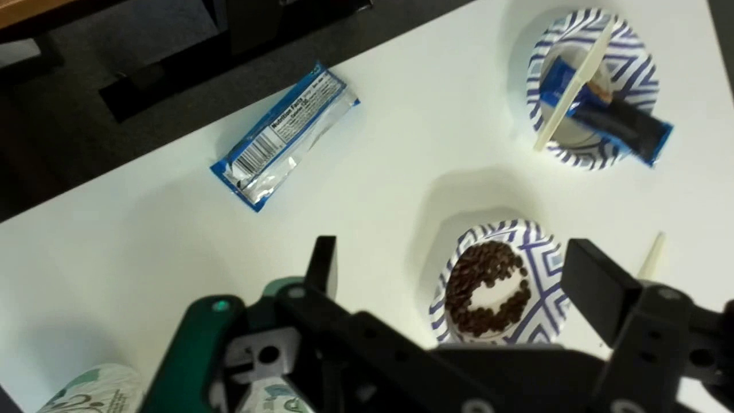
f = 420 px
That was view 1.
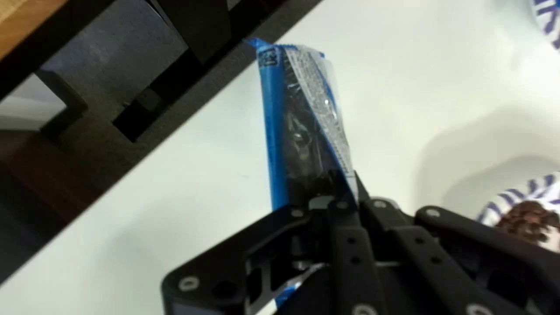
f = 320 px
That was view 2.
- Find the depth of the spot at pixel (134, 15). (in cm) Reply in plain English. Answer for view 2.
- The spot at pixel (134, 15) has a depth from the camera of 90.8 centimeters.
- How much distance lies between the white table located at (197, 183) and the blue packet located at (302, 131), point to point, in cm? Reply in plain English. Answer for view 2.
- The real-world distance between the white table located at (197, 183) and the blue packet located at (302, 131) is approximately 11.3 centimeters.
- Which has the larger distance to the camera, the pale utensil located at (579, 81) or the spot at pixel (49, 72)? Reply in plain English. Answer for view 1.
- When the pale utensil located at (579, 81) and the spot at pixel (49, 72) are compared by camera distance, the farther is the spot at pixel (49, 72).
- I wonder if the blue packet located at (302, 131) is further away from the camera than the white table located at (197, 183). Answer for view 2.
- no
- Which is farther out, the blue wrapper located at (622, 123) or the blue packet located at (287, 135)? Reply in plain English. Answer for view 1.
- Given the blue wrapper located at (622, 123) and the blue packet located at (287, 135), the farther one from the lens is the blue wrapper.
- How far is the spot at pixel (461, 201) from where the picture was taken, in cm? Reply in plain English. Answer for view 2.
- The image puts the spot at pixel (461, 201) at a depth of 25.0 centimeters.
